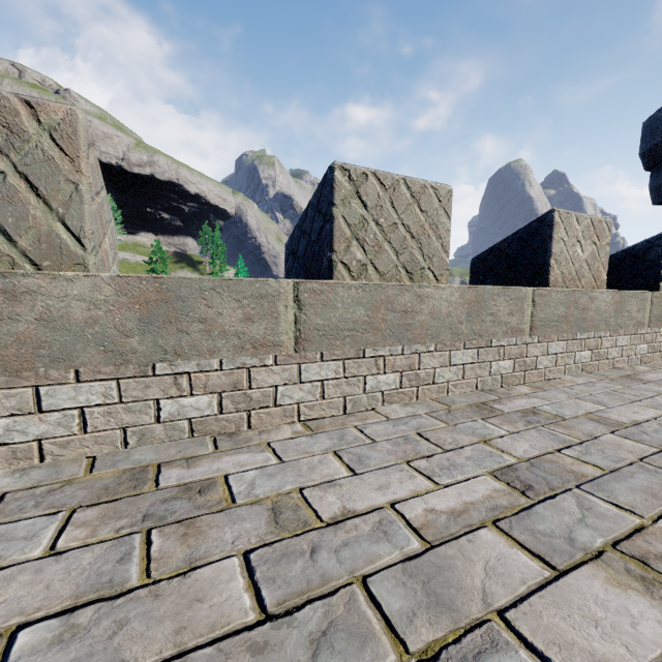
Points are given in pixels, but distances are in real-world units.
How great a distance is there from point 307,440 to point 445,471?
847 mm

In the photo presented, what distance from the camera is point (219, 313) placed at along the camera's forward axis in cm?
215

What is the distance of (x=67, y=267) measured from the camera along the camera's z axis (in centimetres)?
200

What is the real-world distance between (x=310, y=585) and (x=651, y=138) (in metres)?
17.6

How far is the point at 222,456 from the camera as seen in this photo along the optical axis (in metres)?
1.95

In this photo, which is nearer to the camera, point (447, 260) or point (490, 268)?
point (447, 260)

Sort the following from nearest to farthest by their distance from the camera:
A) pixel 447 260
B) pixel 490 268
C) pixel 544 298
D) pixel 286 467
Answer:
pixel 286 467, pixel 447 260, pixel 544 298, pixel 490 268

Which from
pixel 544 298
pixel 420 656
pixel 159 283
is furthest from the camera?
pixel 544 298

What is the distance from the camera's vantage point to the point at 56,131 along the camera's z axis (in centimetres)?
191

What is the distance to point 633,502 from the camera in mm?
1541

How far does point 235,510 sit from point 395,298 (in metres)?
1.92

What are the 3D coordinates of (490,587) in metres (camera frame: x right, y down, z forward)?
(0.53, 0.85, 1.09)

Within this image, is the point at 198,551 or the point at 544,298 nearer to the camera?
the point at 198,551

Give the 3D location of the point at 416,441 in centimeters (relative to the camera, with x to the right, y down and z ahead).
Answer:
(55, 71, 214)

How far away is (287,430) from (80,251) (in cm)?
173

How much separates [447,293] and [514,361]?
125 centimetres

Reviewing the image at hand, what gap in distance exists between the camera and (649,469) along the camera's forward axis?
185 centimetres

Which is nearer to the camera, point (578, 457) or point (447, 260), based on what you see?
point (578, 457)

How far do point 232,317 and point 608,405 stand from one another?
10.8 ft

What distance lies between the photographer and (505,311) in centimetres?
337

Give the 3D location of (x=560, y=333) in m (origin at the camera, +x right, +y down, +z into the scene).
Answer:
(2.66, 0.03, 3.84)

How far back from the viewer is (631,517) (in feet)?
4.69

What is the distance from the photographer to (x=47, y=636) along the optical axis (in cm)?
91
